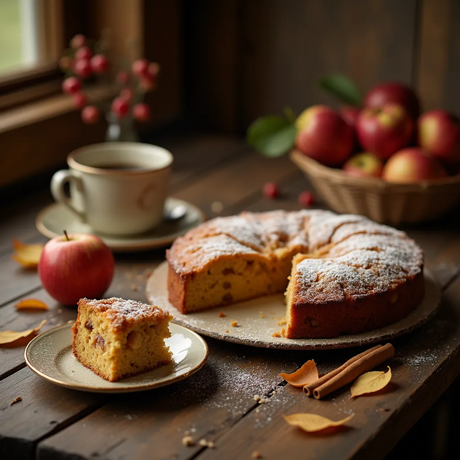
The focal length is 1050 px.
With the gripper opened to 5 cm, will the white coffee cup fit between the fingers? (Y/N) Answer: N
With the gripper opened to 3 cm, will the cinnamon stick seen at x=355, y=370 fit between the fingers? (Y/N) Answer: Y
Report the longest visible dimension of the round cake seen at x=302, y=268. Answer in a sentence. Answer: In real life, the round cake seen at x=302, y=268 is about 24.7 cm long.
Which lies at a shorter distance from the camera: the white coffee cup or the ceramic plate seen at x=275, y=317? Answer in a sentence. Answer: For the white coffee cup versus the ceramic plate seen at x=275, y=317, closer to the camera is the ceramic plate.
